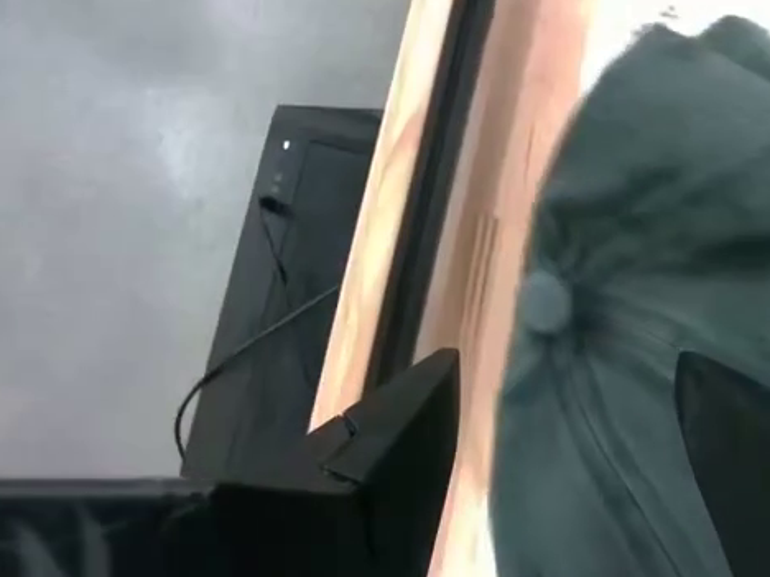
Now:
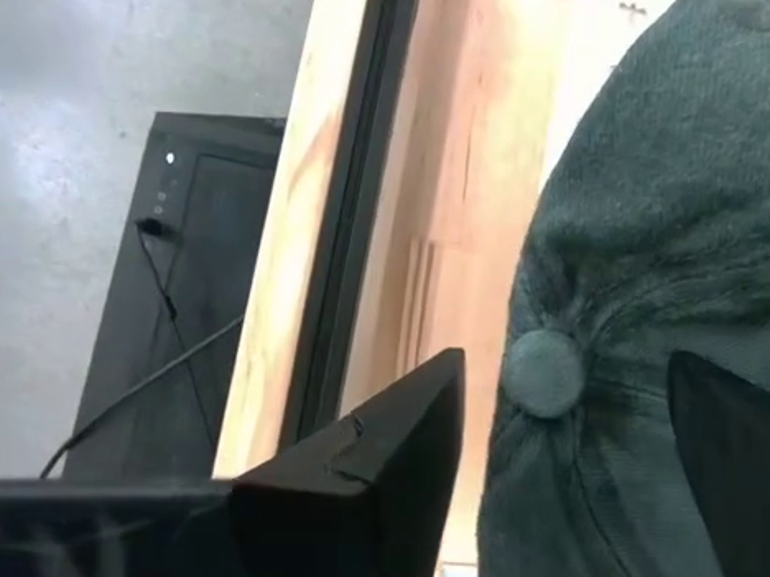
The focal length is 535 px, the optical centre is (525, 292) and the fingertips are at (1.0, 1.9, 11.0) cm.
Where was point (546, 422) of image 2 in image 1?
[545, 338]
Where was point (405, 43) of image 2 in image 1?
[481, 47]
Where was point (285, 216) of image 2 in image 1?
[378, 195]
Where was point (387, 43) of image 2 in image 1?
[465, 47]
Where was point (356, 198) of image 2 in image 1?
[434, 181]
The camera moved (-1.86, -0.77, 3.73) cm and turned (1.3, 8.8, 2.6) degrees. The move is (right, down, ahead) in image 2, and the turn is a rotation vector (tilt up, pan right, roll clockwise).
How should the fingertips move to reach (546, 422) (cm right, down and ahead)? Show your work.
Match in image 1: (545, 338)
Lens distortion: small
Without the rotation = (545, 338) rotated by (-1.3, -8.8, -2.6) degrees = (465, 351)
Shift in x = 465 - 546 = -81 px
Pixels from centre = 465 - 525 = -60 px
Depth = (focal length · move right - pixels from centre · move ahead) / shift = (535 · (-1.86) - (-60) · 3.73) / (-81) = (-995.1 - (-223.8)) / (-81) = -771.3 / (-81) = 9.5 cm
Right of the camera = (x - centre x) · depth / focal length = (546 - 525) · 9.5 / 535 = 0.4 cm
Down from the camera = (y - centre y) · depth / focal length = (422 - 292) · 9.5 / 535 = 2.3 cm
From the fingertips = (right, down, depth) - fingertips = (0.4, 2.3, 9.5) - (1.0, 1.9, 11.0) = (-0.6, 0.4, -1.5) cm
Between the fingers? yes
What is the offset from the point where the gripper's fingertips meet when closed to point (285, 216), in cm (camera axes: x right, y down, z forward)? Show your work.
Match in image 1: (378, 195)
Lens distortion: small
Without the rotation = (378, 195) rotated by (-1.3, -8.8, -2.6) degrees = (281, 211)
Shift in y = 211 - 216 = -5 px, too small to triangulate
Depth ≈ 22.5 cm
Right of the camera = (x - centre x) · depth / focal length = (285 - 525) · 22.5 / 535 = -10.1 cm
Down from the camera = (y - centre y) · depth / focal length = (216 - 292) · 22.5 / 535 = -3.2 cm
From the fingertips = (right, down, depth) - fingertips = (-10.1, -3.2, 22.5) - (1.0, 1.9, 11.0) = (-11.1, -5.1, 11.5) cm
Between the fingers? no
